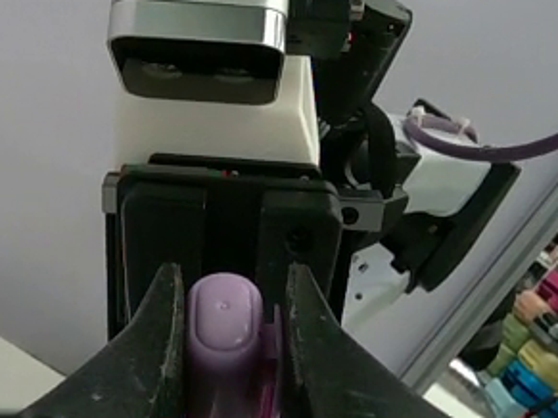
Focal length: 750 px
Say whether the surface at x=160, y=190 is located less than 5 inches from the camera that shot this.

No

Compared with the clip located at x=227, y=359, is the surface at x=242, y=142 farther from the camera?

Yes

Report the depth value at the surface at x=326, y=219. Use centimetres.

19.2 centimetres

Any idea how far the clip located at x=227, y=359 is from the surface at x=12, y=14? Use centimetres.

72.6 centimetres

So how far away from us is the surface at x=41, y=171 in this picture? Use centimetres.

80.0 centimetres

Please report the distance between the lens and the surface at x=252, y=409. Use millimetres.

127 millimetres

